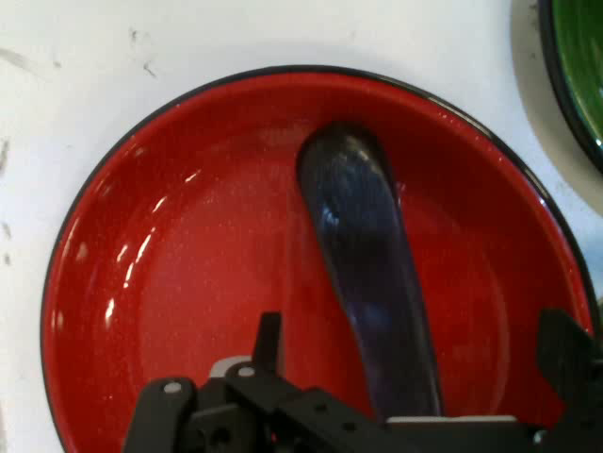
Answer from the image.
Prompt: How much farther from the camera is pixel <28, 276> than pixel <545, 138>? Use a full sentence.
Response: Along the optical axis, pixel <28, 276> lies beyond pixel <545, 138> by 2.5 inches.

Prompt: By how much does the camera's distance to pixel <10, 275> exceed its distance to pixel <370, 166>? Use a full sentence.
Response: The front-to-back separation from pixel <370, 166> back to pixel <10, 275> is 3.4 inches.

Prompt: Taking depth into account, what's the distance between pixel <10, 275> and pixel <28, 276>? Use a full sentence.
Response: Pixel <10, 275> and pixel <28, 276> are 0.5 inches apart.

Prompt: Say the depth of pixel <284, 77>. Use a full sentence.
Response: Pixel <284, 77> appears at a camera distance of 9.7 inches.

